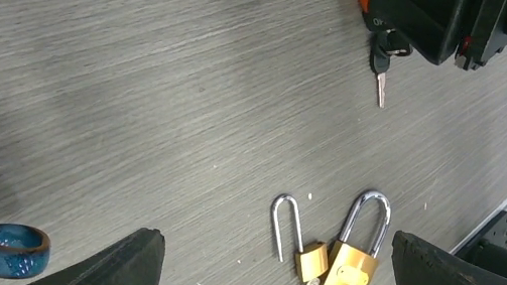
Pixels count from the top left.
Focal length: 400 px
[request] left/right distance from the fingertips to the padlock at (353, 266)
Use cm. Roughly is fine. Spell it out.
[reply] Seven centimetres to the right.
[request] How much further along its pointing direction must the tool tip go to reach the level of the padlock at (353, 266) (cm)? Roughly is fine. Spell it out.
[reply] Nine centimetres.
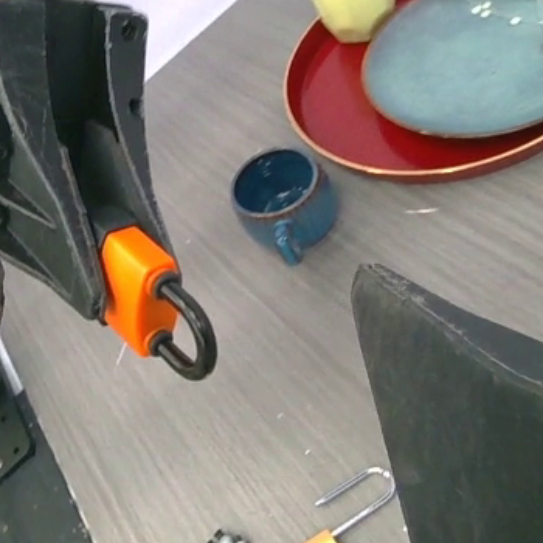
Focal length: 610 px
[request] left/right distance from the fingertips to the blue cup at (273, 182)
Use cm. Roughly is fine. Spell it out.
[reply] Eight centimetres to the right.
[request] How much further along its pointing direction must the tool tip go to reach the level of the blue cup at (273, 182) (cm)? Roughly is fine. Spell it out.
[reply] Twenty-nine centimetres.
